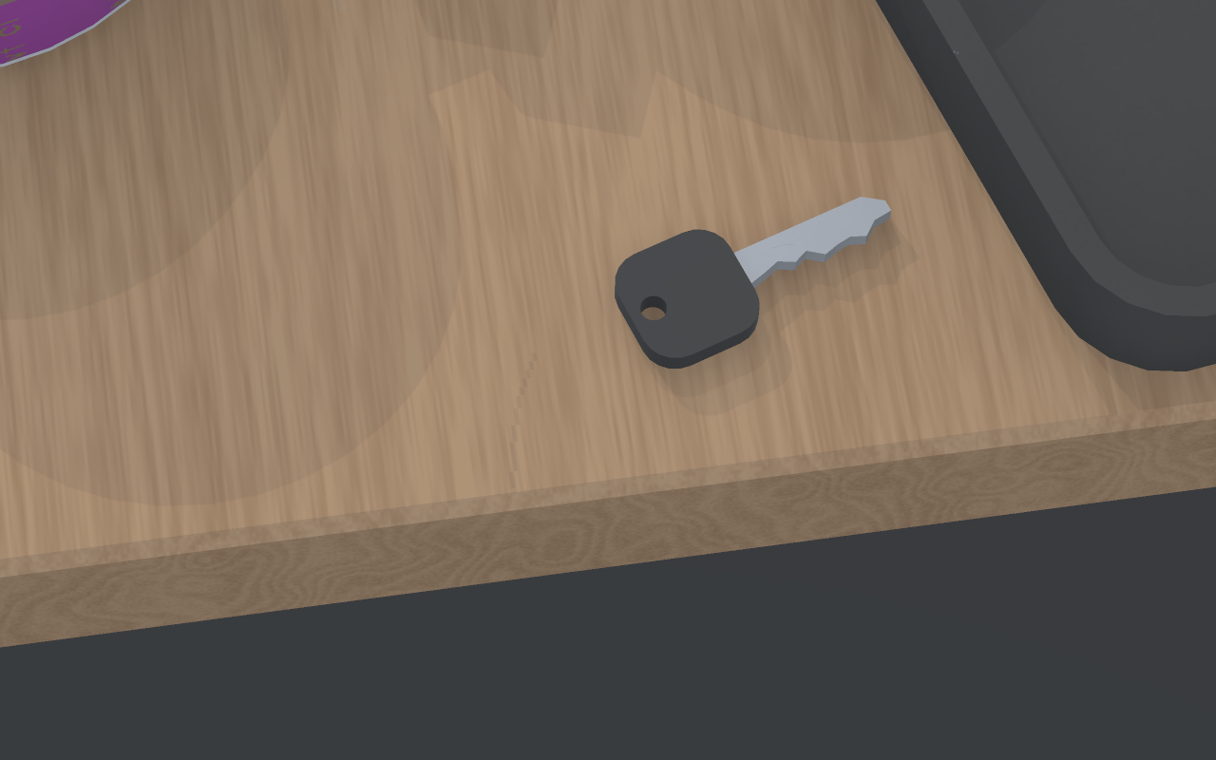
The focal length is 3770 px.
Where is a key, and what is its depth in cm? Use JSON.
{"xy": [724, 281], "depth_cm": 55.6}
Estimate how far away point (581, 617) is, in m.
1.384
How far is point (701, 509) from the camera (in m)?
0.556
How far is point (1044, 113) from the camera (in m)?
0.570
